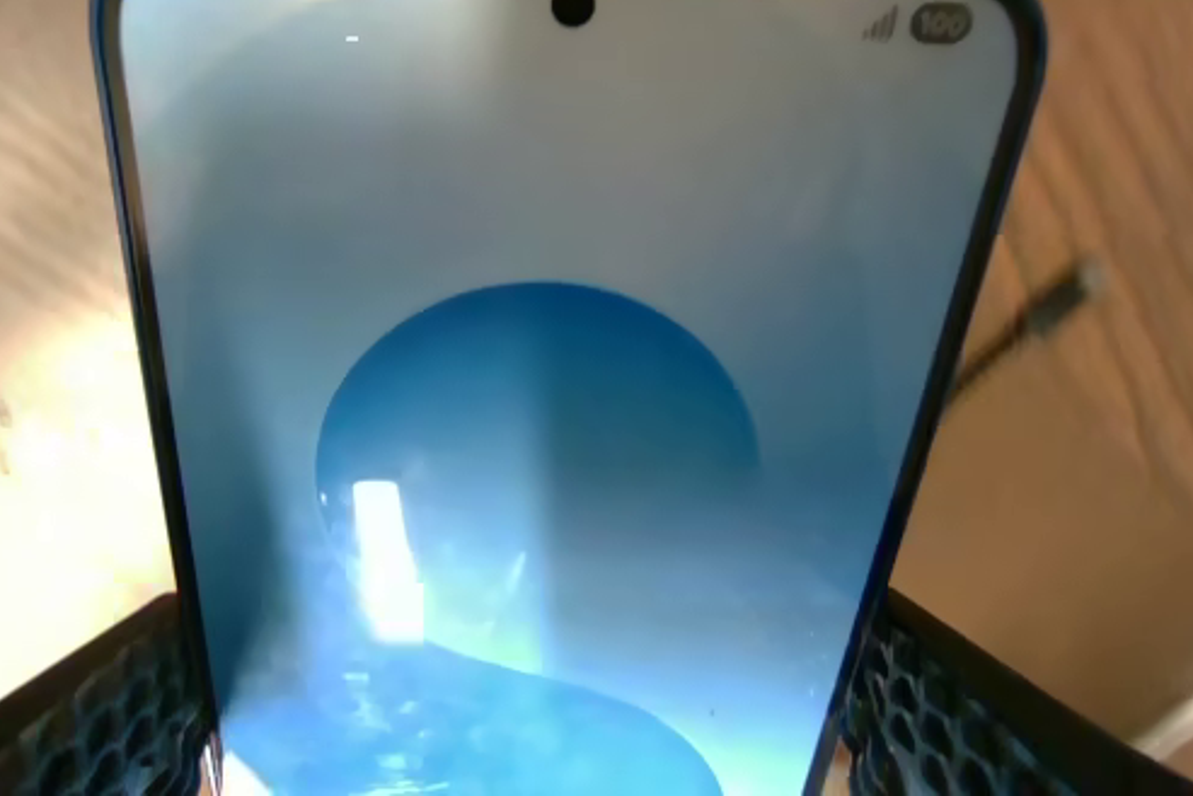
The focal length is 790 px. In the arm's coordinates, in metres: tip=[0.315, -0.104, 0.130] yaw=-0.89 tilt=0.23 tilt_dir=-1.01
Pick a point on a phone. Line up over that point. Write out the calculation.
Phone: pixel (562, 182)
Going straight down, the gripper lands at: (499, 639)
Error right in the picture: about 0.004 m
Error up in the picture: about 0.057 m
Picture right, in the arm's axes = (cos(yaw), sin(yaw)) = (cos(-0.89), sin(-0.89)) = (0.629, -0.777)
Picture up, in the arm's axes = (-sin(yaw), cos(yaw)) = (0.777, 0.629)
Move = error right * picture right + error up * picture up = 0.004 * (0.629, -0.777) + 0.057 * (0.777, 0.629) = (0.047, 0.033) m
Goal = tip + move = (0.315, -0.104) + (0.047, 0.033) = (0.362, -0.071) m
Distance to move = sqrt(0.047^2 + 0.033^2) = 0.057 m
Lined up before moving (within 0.02 m)? 0.057 >= 0.02, so no
